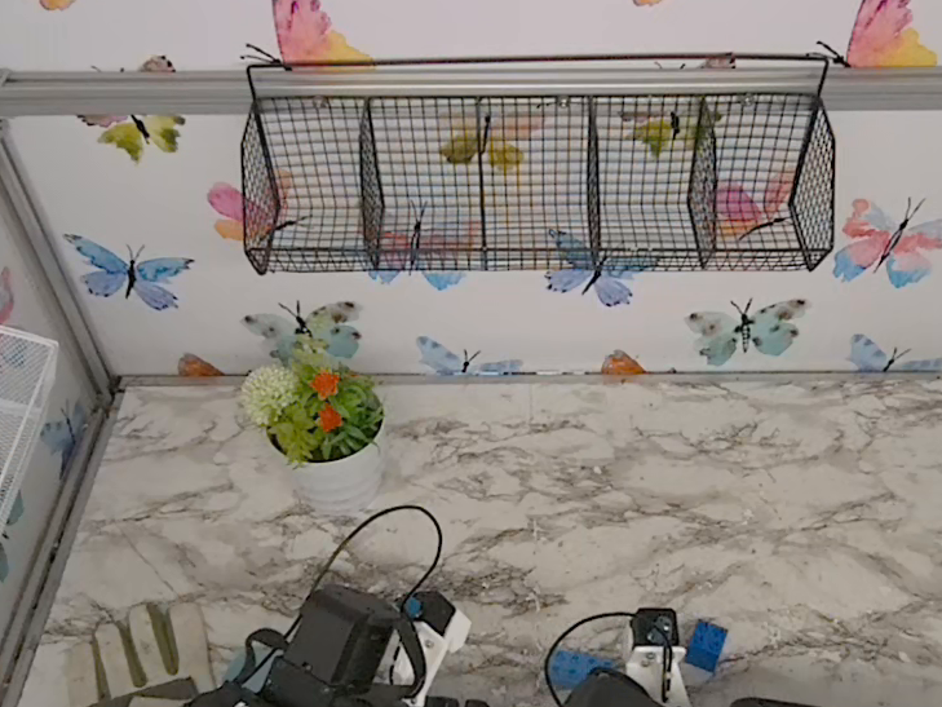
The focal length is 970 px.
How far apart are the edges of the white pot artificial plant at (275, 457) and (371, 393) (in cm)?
11.5
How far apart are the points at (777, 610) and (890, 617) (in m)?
0.117
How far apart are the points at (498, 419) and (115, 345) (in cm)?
49.3
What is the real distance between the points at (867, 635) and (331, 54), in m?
0.791
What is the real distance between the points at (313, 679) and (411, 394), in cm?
64.1
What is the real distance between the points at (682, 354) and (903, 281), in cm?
27.5
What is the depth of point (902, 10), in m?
0.917
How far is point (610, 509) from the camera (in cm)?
111.0
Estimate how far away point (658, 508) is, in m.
1.110
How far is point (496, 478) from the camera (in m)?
1.138
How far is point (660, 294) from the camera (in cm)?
118.2
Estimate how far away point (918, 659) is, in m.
0.988
